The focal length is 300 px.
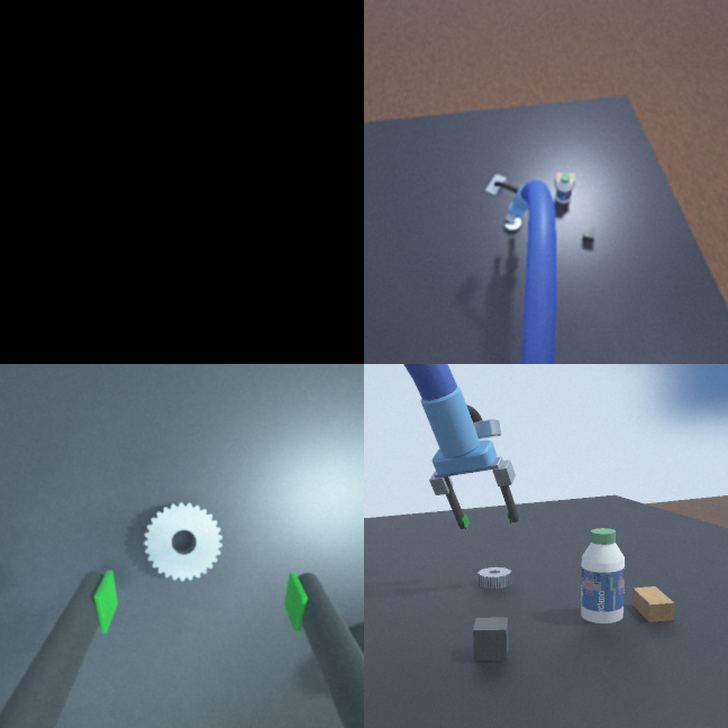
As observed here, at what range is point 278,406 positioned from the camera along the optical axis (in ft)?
0.667

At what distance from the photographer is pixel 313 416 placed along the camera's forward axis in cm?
20.6

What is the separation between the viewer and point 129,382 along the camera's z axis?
0.192 m

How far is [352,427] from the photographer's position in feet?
0.690

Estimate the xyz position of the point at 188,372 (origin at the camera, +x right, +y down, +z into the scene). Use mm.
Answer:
(4, -117, 195)

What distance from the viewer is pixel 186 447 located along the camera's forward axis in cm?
20.1

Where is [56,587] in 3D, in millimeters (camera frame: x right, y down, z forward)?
(-82, 27, 204)

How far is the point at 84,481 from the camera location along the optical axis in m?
0.197

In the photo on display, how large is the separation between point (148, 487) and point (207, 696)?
15.8cm

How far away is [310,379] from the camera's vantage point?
0.203 metres

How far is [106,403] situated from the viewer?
193mm

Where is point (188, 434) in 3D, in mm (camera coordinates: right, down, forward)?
(5, -76, 200)

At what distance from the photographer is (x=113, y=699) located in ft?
0.712
